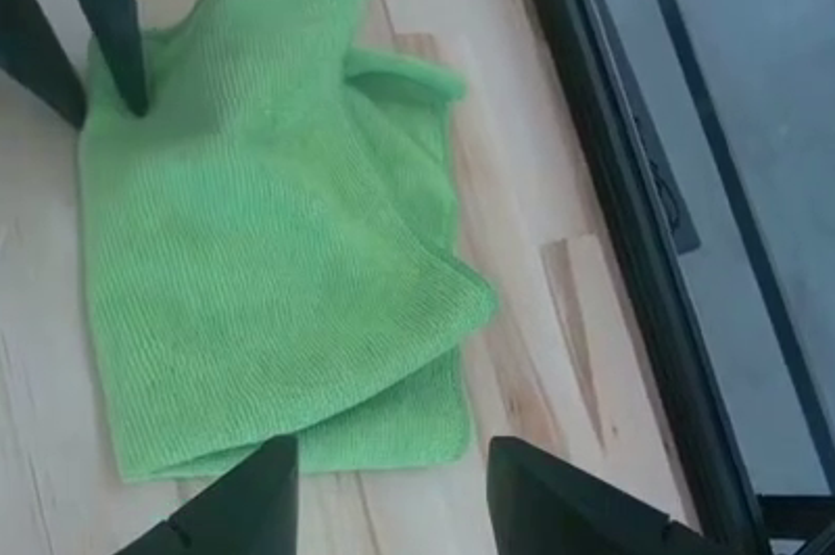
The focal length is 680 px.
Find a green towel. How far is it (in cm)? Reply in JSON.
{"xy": [289, 301], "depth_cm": 26.2}
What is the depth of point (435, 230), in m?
0.30
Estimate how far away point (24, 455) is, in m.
0.23
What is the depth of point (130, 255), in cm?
24.8
